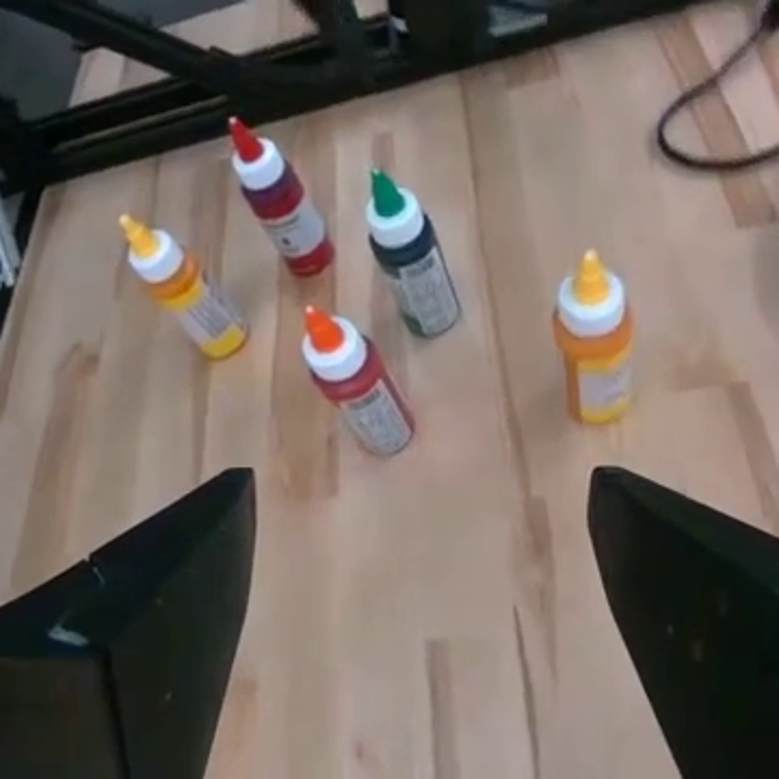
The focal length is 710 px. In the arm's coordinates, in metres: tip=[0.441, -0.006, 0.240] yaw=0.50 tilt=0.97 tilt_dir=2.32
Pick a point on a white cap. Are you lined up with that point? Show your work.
White cap: pixel (338, 364)
Going straight down, the gripper lands at: (586, 714)
Gap right in the image ≈ -0.080 m
Gap up in the image ≈ 0.139 m
Image right, in the arm's axes = (cos(yaw), sin(yaw)) = (cos(0.50), sin(0.50)) = (0.878, 0.479)
Image up, in the arm's axes = (-sin(yaw), cos(yaw)) = (-0.479, 0.878)
Move = gap right · image right + gap up · image up = -0.080 · (0.878, 0.479) + 0.139 · (-0.479, 0.878) = (-0.137, 0.084) m
Target = tip + move = (0.441, -0.006) + (-0.137, 0.084) = (0.304, 0.078) m
Distance to move = √((-0.137)² + 0.084²) = 0.161 m
Lined up (within 0.02 m)? 0.161 ≥ 0.02, so no
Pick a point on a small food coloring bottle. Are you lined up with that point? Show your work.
Small food coloring bottle: pixel (593, 327)
Going straight down, the gripper lands at: (586, 714)
Gap right in the image ≈ 0.032 m
Gap up in the image ≈ 0.138 m
Image right, in the arm's axes = (cos(yaw), sin(yaw)) = (cos(0.50), sin(0.50)) = (0.878, 0.479)
Image up, in the arm's axes = (-sin(yaw), cos(yaw)) = (-0.479, 0.878)
Move = gap right · image right + gap up · image up = 0.032 · (0.878, 0.479) + 0.138 · (-0.479, 0.878) = (-0.038, 0.136) m
Target = tip + move = (0.441, -0.006) + (-0.038, 0.136) = (0.403, 0.130) m
Distance to move = √((-0.038)² + 0.136²) = 0.141 m
Lined up (within 0.02 m)? 0.141 ≥ 0.02, so no
